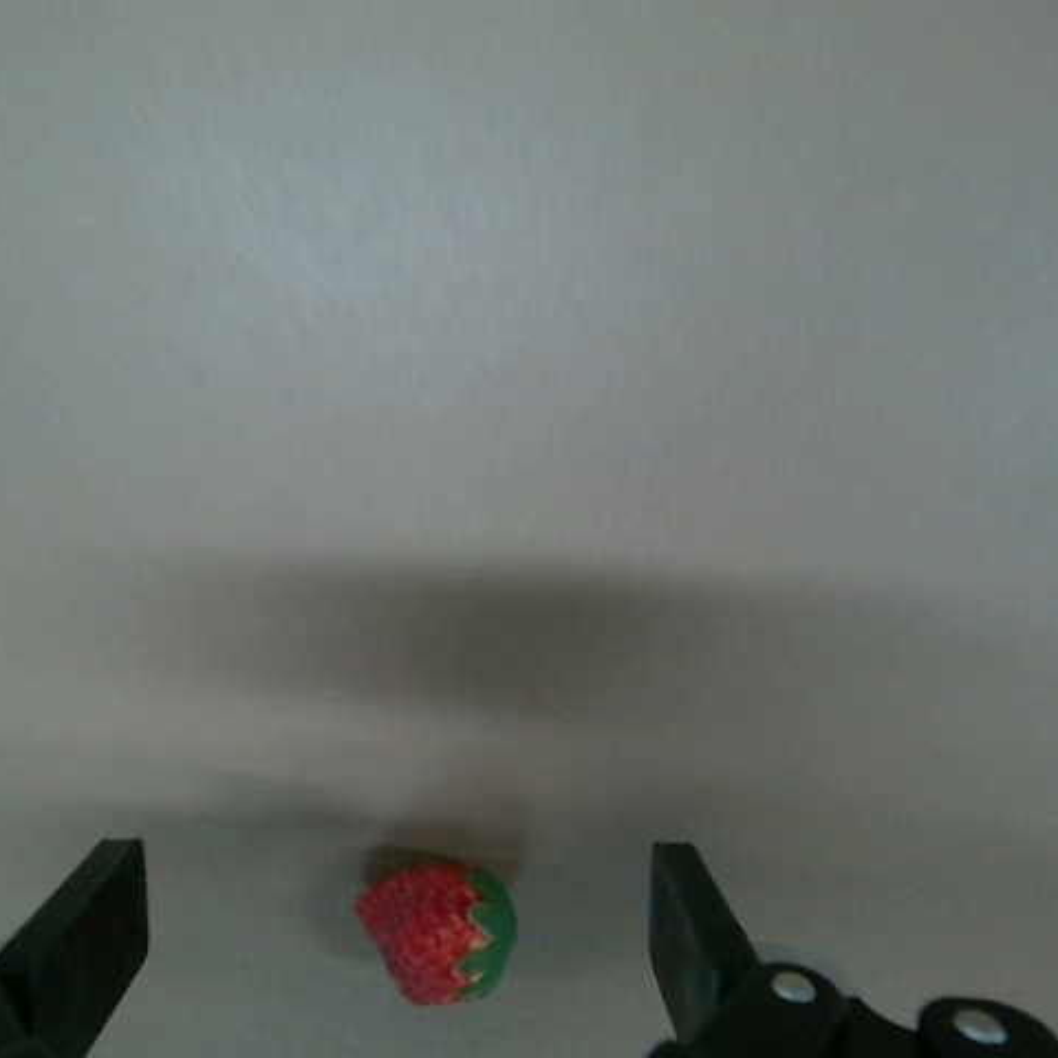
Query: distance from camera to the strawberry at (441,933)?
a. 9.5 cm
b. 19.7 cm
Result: b
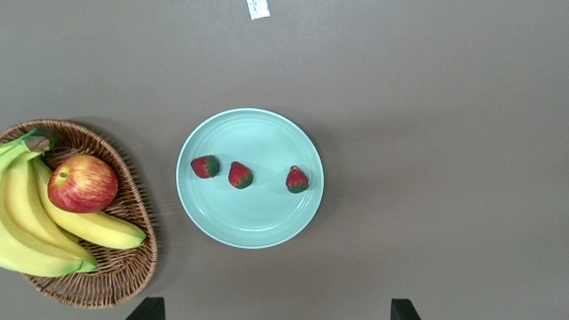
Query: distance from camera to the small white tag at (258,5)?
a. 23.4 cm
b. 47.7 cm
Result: b
